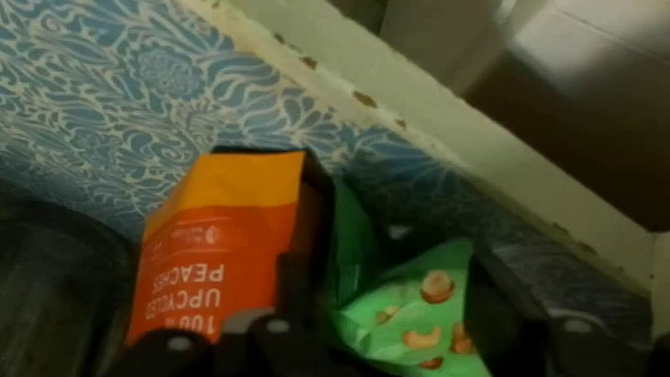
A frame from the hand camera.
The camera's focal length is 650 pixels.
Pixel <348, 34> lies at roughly 0.171 m from the camera.
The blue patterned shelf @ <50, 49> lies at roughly 0.179 m from the camera.
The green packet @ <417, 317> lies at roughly 0.178 m from the camera.
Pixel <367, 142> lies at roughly 0.184 m from the camera.
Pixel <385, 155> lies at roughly 0.188 m from the camera.
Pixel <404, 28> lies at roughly 0.484 m from the camera.
